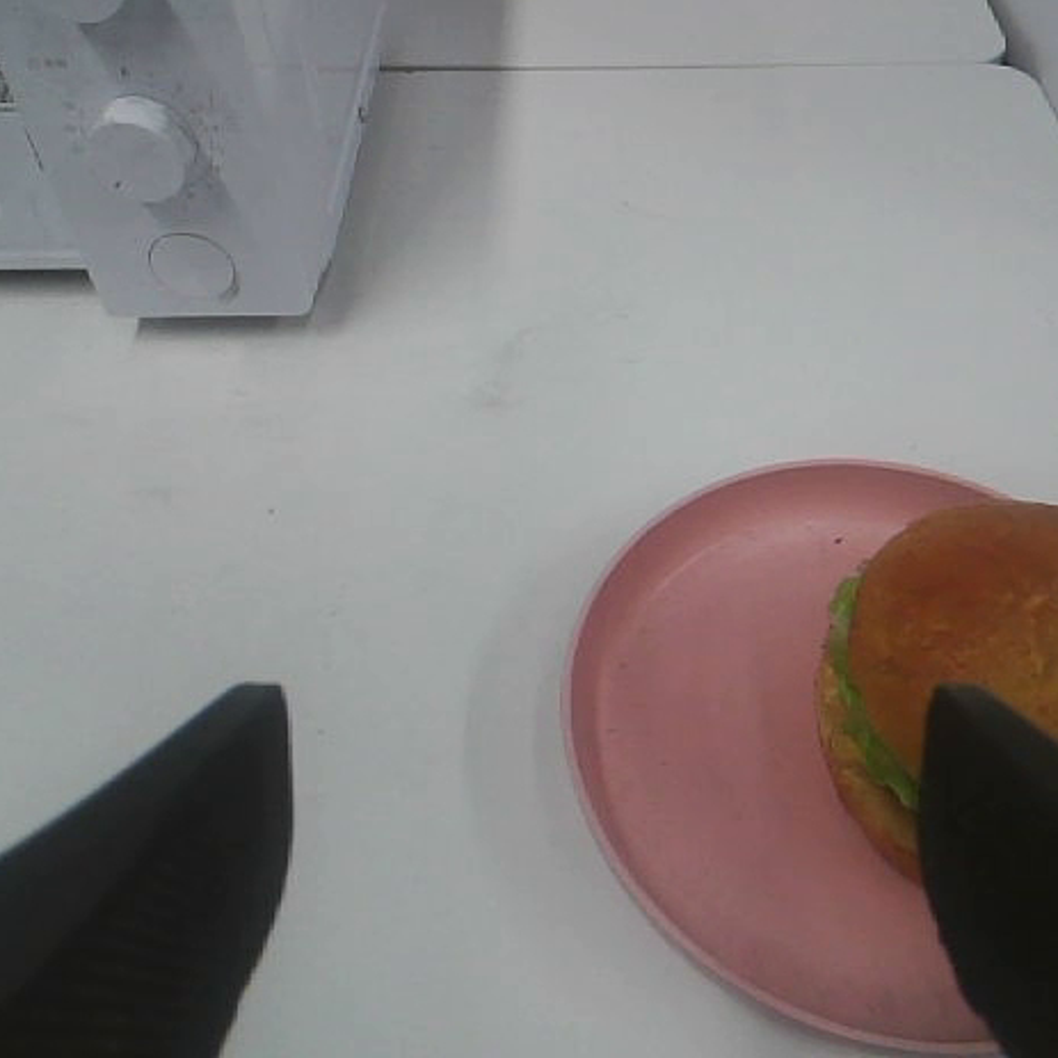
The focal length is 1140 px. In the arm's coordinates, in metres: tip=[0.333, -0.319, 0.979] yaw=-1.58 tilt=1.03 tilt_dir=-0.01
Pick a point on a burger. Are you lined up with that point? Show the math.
Burger: pixel (1022, 672)
Where the gripper would land if it went straight down: below the image
Error right in the image ≈ 0.109 m
Error up in the image ≈ 0.088 m
Image right, in the arm's axes = (cos(yaw), sin(yaw)) = (cos(-1.58), sin(-1.58)) = (-0.009, -1.000)
Image up, in the arm's axes = (-sin(yaw), cos(yaw)) = (1.000, -0.009)
Move = error right × image right + error up × image up = 0.109 × (-0.009, -1.000) + 0.088 × (1.000, -0.009) = (0.087, -0.110) m
Goal = tip + move = (0.333, -0.319) + (0.087, -0.110) = (0.420, -0.429) m
Distance to move = √(0.087² + (-0.110)²) = 0.140 m
Lined up (within 0.02 m)? 0.140 ≥ 0.02, so no
